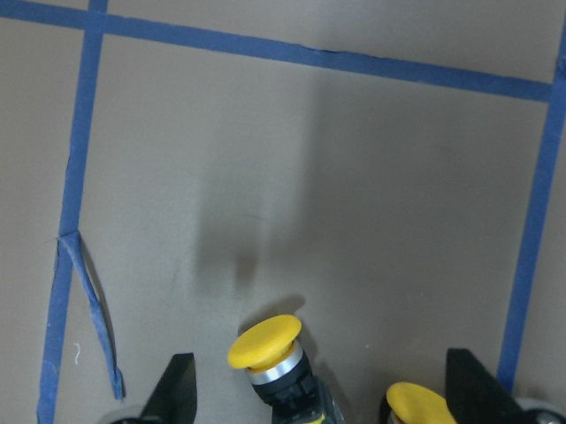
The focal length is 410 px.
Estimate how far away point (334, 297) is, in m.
0.216
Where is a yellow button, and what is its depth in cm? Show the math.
Position in the image: (266, 344)
Endpoints: (232, 367), (300, 321)
Size in the image = √((300 − 232)² + (367 − 321)²) = 82 px
Real size ≈ 3.8 cm
Depth = focal length × real size / size in the image = 410 × 3.8 / 82 = 19.0 cm
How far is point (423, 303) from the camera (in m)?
0.216
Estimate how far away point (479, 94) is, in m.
0.209
